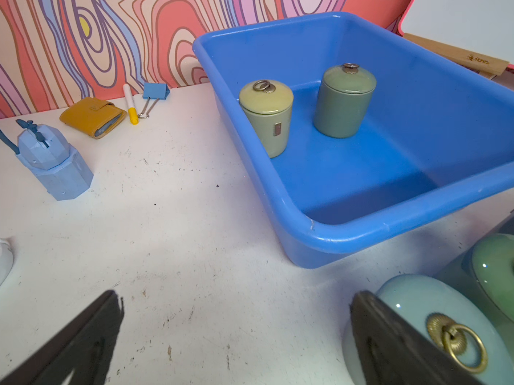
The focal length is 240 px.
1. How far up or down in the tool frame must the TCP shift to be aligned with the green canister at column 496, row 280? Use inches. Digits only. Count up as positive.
-2.6
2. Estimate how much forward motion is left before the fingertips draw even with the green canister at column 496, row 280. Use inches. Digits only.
2.5
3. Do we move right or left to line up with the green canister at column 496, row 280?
right
